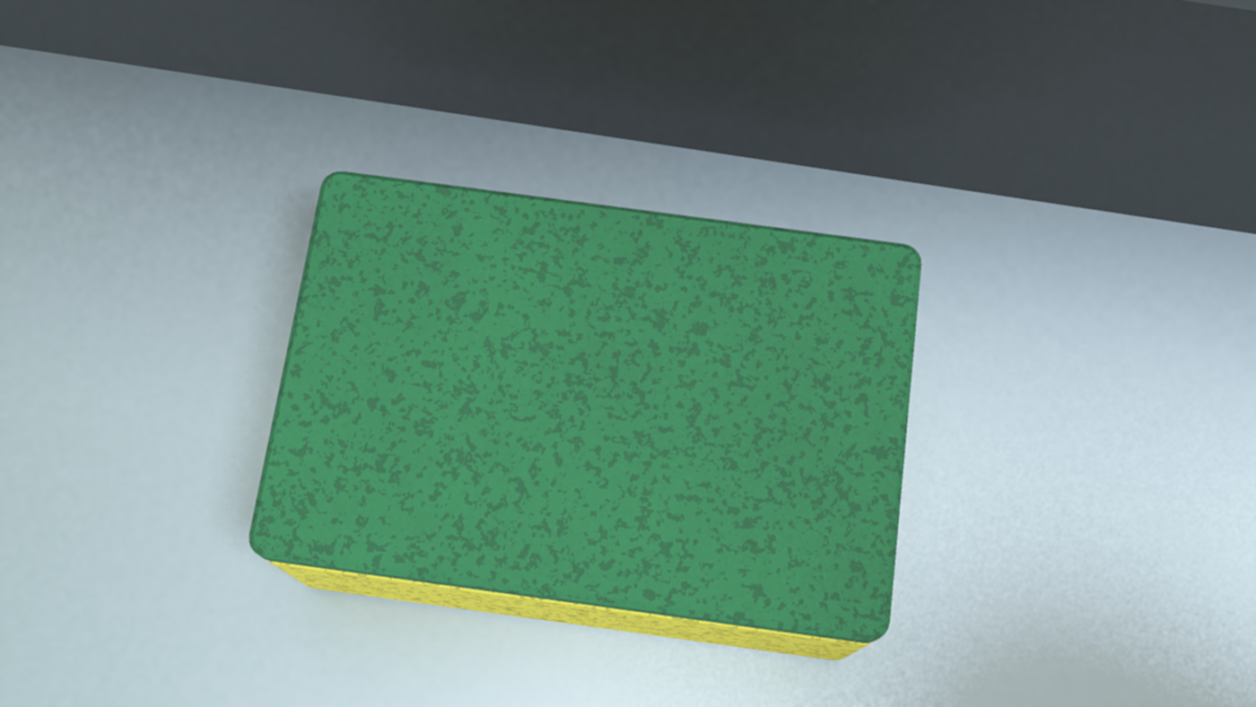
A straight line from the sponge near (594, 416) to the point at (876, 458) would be 0.04m long.
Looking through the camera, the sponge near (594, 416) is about 0.23m away.
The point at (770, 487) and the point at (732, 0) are 0.07m apart.
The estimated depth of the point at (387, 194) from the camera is 0.24m.
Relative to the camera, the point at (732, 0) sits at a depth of 0.23m.
